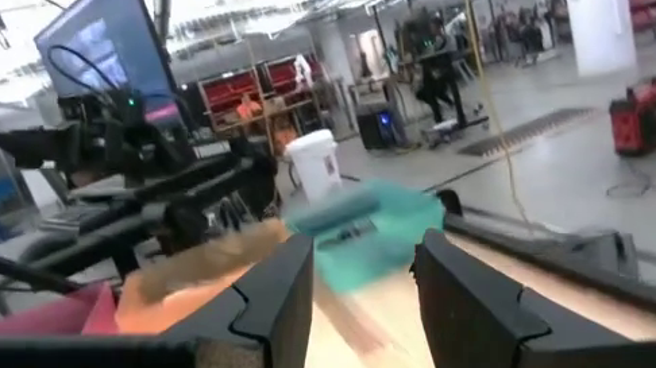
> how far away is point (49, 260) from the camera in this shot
approx. 1.03 metres
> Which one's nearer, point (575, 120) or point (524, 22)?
point (575, 120)
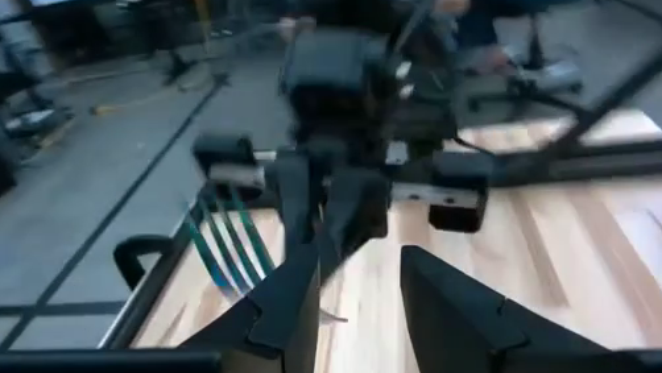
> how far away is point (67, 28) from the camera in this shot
approx. 4.84 metres
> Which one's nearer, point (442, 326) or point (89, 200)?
point (442, 326)
